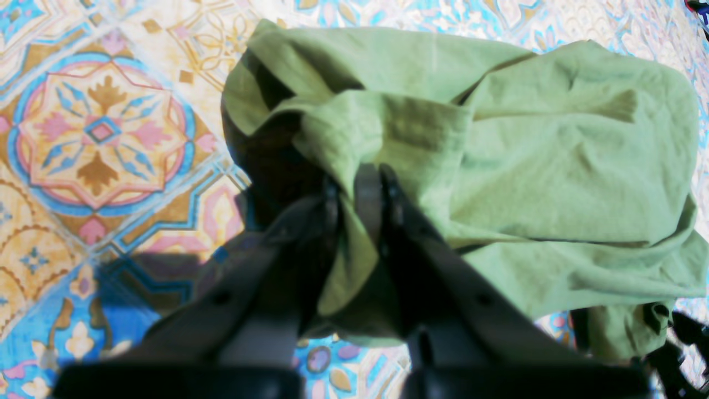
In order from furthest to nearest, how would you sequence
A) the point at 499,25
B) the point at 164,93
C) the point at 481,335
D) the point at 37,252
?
the point at 499,25 → the point at 164,93 → the point at 37,252 → the point at 481,335

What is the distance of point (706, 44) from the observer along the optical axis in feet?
1.60

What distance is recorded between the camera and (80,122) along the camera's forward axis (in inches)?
6.21

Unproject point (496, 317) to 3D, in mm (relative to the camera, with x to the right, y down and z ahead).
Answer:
(27, 23, 60)

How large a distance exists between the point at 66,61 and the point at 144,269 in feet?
0.39

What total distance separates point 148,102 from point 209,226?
0.258ft

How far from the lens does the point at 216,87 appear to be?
0.605 feet

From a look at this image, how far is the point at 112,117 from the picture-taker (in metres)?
0.16

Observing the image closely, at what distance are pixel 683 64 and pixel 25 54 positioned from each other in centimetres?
73.8

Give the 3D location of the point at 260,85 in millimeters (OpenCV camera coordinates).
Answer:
(-60, -71, 182)

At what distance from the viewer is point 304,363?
185 millimetres

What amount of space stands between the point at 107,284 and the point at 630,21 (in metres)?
0.62

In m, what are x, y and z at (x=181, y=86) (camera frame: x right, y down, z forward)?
(-0.105, -0.069, 0.177)

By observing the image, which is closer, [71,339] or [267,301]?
[267,301]

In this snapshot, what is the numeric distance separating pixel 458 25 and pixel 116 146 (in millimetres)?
276

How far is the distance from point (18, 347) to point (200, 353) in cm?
16.7

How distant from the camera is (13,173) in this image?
14.6 cm

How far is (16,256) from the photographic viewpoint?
5.60 inches

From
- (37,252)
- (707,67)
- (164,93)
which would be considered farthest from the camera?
(707,67)

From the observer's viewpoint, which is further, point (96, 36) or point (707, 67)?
point (707, 67)

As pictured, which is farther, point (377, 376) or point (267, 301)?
point (377, 376)

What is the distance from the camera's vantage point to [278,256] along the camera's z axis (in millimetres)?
78

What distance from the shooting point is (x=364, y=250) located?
98 millimetres
